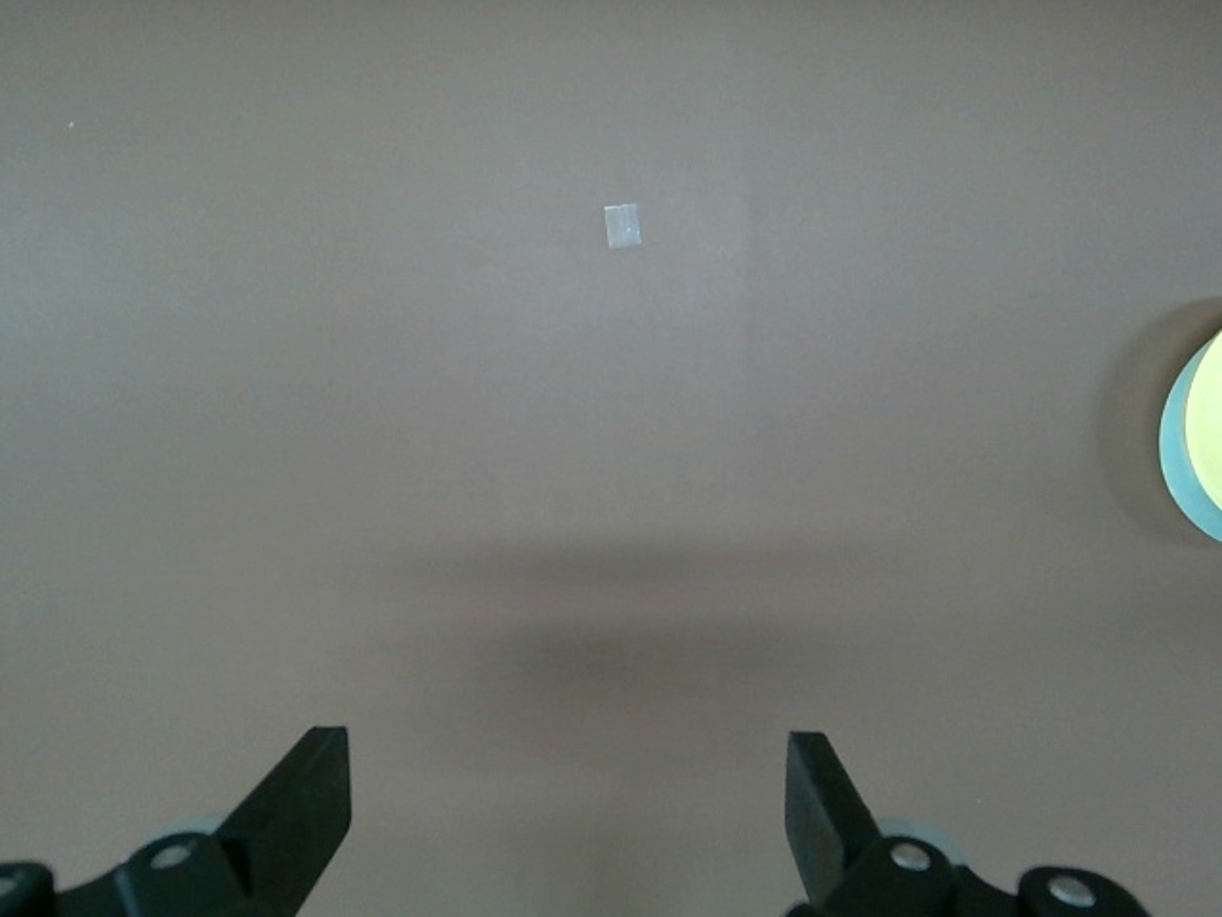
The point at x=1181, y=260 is 0.000 meters above the tabletop.
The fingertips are 0.395 meters off the tabletop.
